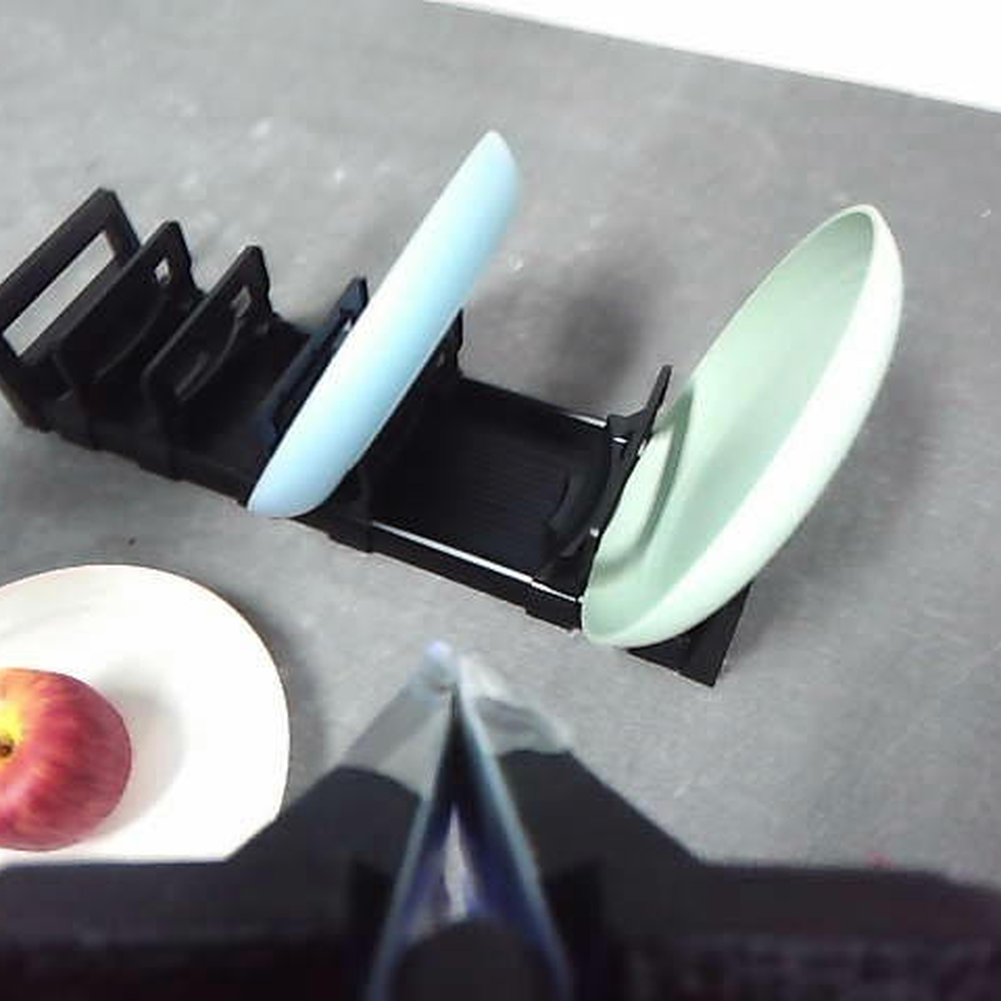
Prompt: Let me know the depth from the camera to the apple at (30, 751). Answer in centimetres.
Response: about 35.3 cm

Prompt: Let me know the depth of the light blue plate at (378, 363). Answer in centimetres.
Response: about 33.4 cm

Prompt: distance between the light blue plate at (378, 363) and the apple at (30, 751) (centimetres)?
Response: about 19.5 cm

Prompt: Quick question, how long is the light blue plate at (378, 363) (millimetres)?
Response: about 173 mm

